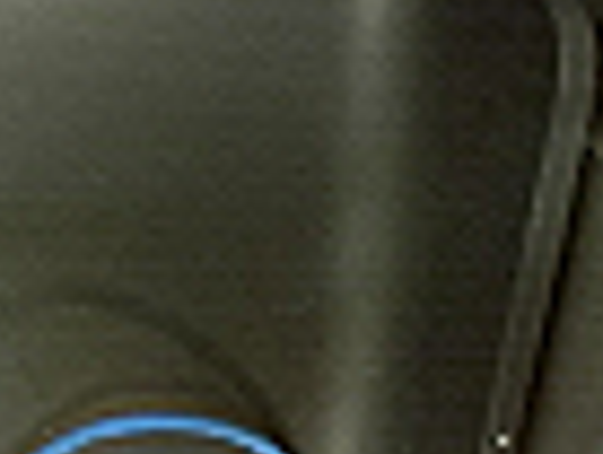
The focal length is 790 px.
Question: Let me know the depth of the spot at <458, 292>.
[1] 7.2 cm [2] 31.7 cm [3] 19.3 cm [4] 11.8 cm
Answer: [3] 19.3 cm

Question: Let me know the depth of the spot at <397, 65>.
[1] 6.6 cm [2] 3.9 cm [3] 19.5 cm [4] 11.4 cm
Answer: [3] 19.5 cm

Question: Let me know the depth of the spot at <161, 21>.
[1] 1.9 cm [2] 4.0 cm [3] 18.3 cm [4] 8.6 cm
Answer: [3] 18.3 cm

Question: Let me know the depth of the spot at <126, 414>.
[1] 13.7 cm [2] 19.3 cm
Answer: [2] 19.3 cm

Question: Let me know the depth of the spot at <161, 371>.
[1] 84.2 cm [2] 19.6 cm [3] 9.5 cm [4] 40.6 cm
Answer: [2] 19.6 cm

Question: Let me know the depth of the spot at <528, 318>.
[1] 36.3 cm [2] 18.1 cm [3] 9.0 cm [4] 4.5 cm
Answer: [2] 18.1 cm

